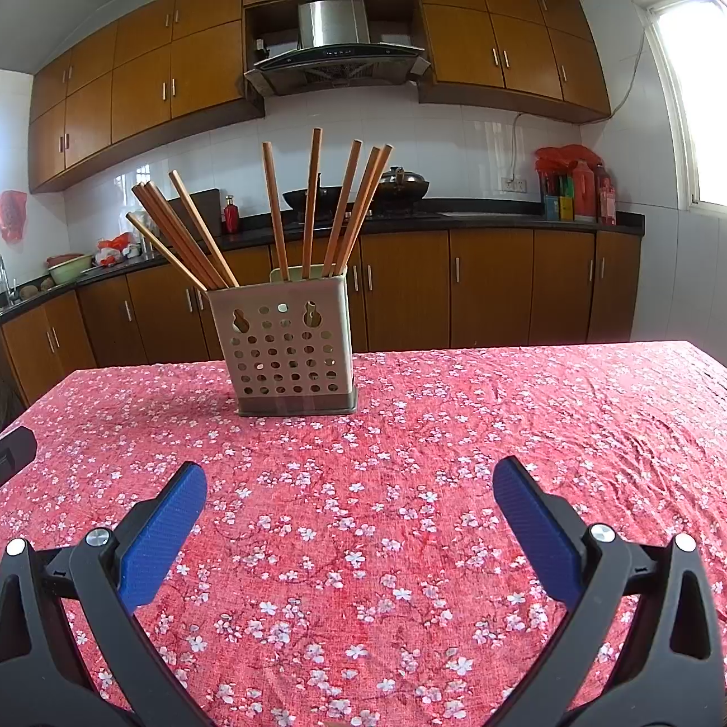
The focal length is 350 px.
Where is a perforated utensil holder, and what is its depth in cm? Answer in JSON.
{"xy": [284, 336], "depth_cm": 32.1}
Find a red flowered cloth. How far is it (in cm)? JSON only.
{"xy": [352, 576], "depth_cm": 18.5}
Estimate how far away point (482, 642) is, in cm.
13.1
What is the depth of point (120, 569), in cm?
5.6
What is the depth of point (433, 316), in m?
1.49
